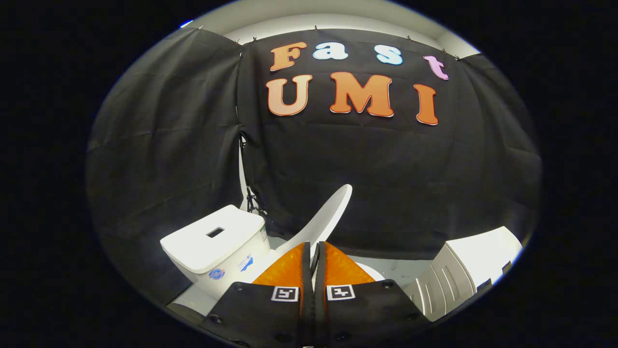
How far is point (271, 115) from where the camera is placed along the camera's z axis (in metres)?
1.080

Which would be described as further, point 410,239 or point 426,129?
point 410,239

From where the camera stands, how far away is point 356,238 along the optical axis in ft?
3.832

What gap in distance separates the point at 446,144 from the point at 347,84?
0.791 m

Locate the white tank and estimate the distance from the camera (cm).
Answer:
(217, 241), 33.3 cm

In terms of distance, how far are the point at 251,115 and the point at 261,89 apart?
26.9cm

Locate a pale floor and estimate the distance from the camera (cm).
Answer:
(400, 265), 102.4 cm

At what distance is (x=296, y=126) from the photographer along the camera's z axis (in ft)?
3.384

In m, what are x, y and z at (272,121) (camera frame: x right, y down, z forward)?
(-0.313, -0.516, 1.094)

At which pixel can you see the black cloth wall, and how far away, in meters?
[386,183], 0.958 meters

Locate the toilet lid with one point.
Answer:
[324, 220]

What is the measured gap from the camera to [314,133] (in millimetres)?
1006

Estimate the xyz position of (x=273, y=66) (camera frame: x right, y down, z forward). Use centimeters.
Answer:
(-32.1, -106.3, 93.0)

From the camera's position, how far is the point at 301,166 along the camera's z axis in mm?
1116

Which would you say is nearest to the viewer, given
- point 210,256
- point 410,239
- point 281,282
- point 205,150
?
point 281,282

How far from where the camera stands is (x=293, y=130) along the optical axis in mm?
1048

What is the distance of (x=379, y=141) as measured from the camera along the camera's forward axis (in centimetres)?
89.1

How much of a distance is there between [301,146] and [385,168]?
58.6 centimetres

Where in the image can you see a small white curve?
[372, 271]

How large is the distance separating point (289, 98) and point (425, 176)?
1.113 m

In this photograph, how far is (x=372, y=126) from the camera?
87.3 cm
